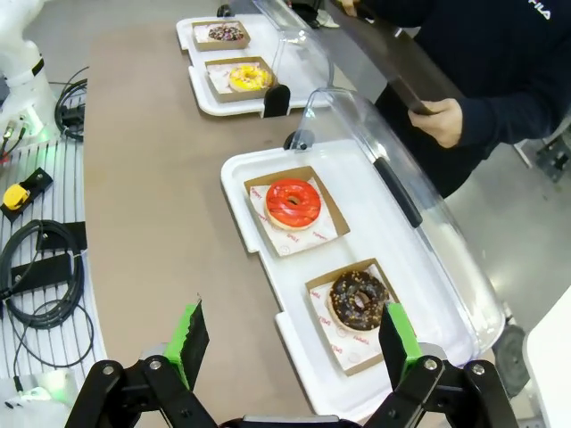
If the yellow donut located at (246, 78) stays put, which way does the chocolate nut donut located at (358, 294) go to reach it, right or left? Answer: left
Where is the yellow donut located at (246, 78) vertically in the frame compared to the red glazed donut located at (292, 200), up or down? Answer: up
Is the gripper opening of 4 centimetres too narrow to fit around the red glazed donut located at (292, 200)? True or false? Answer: true
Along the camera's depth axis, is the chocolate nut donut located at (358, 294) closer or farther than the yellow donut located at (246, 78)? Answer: closer
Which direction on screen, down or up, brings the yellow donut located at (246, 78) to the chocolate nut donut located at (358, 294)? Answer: down
